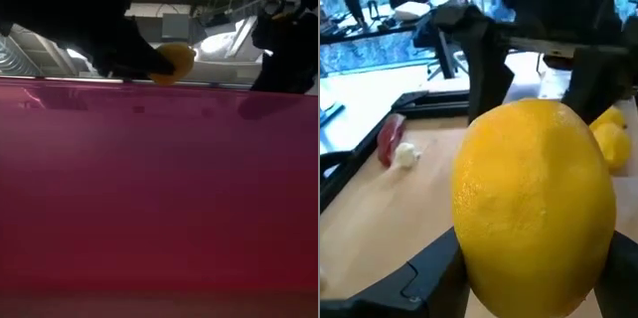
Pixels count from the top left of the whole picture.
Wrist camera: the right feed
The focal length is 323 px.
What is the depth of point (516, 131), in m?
0.08
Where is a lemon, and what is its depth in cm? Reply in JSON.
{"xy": [534, 207], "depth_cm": 7.8}
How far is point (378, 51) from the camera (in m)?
3.43
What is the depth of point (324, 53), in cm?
349.8
